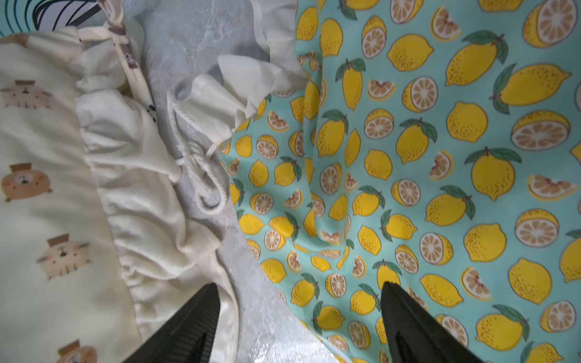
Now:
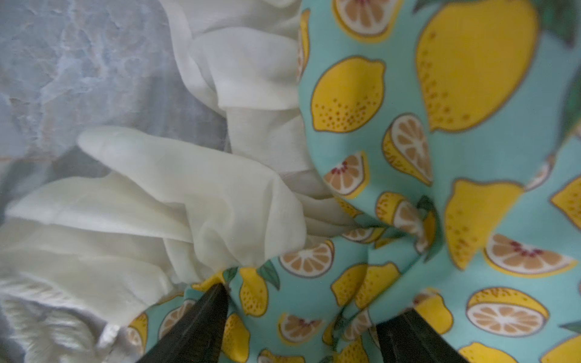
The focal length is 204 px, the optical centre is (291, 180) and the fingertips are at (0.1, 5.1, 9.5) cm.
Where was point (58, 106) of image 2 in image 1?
[203, 52]
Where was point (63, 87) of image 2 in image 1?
[205, 44]
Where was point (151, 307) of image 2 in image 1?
[224, 140]
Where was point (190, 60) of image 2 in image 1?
[260, 29]
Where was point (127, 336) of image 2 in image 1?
[215, 154]
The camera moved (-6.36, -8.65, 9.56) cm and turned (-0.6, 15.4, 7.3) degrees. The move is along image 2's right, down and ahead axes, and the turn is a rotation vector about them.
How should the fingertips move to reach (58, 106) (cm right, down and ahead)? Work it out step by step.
Match in image 1: (203, 52)
Lens distortion: small, but non-square pixels can throw off triangulation
Estimated depth ≈ 10.3 cm
Right of the camera ≈ -11.8 cm
Down from the camera ≈ -3.5 cm
From the fingertips = (right, down, depth) − fingertips = (-11.8, -3.5, 10.3) − (0.1, 5.1, 9.5) = (-11.9, -8.6, 0.8) cm
Between the fingers? no
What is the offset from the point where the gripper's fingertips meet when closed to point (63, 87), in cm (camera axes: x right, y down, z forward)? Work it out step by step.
Match in image 1: (205, 44)
Lens distortion: small, but non-square pixels can throw off triangulation
Estimated depth ≈ 10.3 cm
Right of the camera ≈ -11.6 cm
Down from the camera ≈ -4.4 cm
From the fingertips = (right, down, depth) − fingertips = (-11.6, -4.4, 10.3) − (0.1, 5.1, 9.5) = (-11.7, -9.5, 0.8) cm
Between the fingers? no
